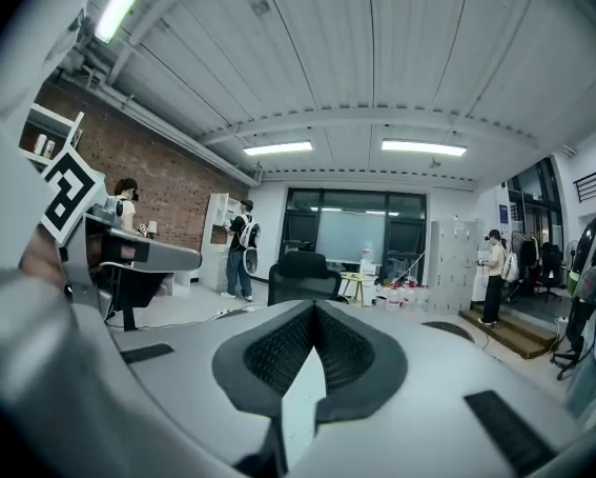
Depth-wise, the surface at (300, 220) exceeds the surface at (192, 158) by 1.48 metres.
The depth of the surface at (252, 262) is 2.70 metres.
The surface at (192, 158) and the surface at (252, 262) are 2.36 metres apart.
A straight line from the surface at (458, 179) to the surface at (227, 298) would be 5.24 metres long.
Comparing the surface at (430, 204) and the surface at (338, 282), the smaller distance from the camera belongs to the surface at (338, 282).
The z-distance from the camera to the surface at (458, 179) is 2.33 metres.
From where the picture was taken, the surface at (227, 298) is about 2.61 metres away.
